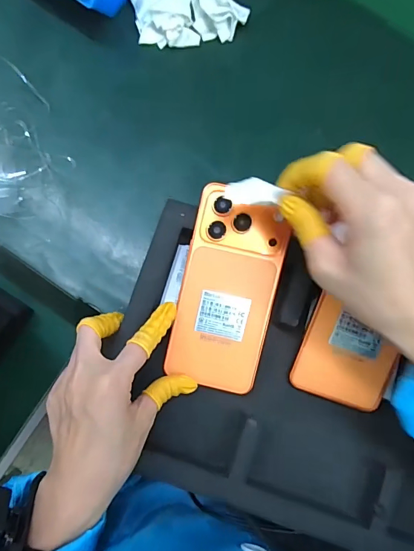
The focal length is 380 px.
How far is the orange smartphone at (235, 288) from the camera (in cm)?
31.5
